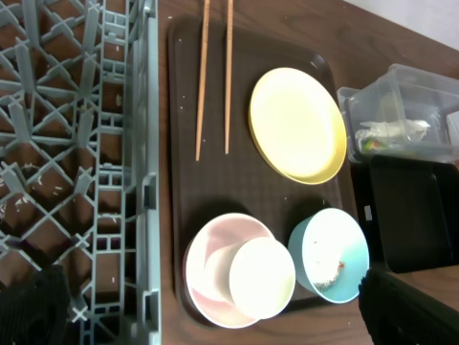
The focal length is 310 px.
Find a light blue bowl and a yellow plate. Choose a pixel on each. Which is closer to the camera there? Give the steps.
Light blue bowl: at (331, 219), depth ~ 43.1 cm
Yellow plate: at (296, 126), depth ~ 48.7 cm
Depths: 43.1 < 48.7
Closer: light blue bowl
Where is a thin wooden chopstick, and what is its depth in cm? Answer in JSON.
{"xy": [206, 19], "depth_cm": 44.9}
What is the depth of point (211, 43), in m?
0.452
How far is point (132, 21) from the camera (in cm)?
37.4
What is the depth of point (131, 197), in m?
0.331
